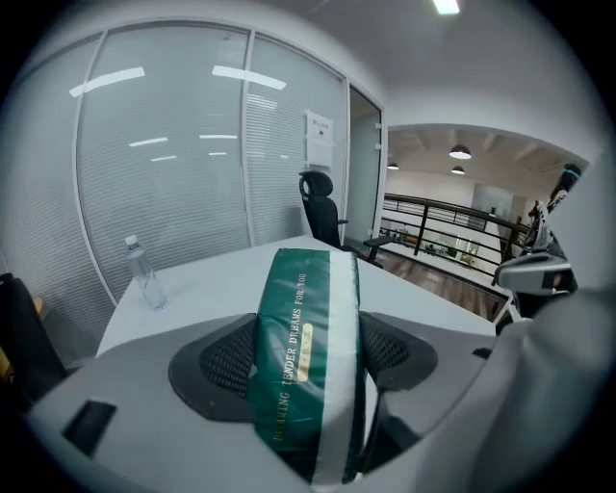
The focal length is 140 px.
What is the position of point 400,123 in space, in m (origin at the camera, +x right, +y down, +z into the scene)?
(1.454, -1.864, 1.589)

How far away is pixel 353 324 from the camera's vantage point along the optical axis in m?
0.07

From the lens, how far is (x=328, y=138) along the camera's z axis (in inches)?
46.43

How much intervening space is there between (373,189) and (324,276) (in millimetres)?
2403

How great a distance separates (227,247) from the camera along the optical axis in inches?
36.88

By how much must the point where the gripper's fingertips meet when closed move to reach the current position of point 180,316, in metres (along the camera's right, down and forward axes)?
(-0.370, 0.152, 0.206)

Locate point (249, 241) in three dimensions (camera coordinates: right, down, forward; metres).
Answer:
(-0.412, -0.030, 1.027)

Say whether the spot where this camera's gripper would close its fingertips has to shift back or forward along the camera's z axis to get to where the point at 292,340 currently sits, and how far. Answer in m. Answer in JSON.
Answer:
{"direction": "back", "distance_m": 0.039}

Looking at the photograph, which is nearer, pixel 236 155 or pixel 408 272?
pixel 236 155

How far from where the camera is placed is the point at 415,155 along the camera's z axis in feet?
11.30

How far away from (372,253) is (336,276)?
0.97 meters

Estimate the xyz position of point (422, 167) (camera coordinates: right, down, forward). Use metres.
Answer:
(3.598, -2.427, 3.457)

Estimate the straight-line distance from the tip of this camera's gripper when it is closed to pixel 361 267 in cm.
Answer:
52.2

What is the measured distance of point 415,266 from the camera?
193.4 cm

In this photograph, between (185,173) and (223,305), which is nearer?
(223,305)

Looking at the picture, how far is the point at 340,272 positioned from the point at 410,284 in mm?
525

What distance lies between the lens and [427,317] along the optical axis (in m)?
0.32

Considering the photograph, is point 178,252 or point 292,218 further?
point 292,218

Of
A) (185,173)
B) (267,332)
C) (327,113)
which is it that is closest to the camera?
(267,332)

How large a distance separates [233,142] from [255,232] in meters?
0.63

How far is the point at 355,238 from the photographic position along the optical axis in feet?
7.75

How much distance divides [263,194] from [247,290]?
751 mm

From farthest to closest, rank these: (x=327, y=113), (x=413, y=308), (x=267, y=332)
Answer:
(x=327, y=113), (x=413, y=308), (x=267, y=332)

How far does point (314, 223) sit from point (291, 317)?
3.418 feet

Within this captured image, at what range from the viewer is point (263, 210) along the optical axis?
1026mm

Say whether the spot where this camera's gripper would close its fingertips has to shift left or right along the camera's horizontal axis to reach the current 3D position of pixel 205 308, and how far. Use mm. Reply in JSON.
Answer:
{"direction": "left", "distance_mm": 305}

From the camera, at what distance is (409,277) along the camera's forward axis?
65.17 inches
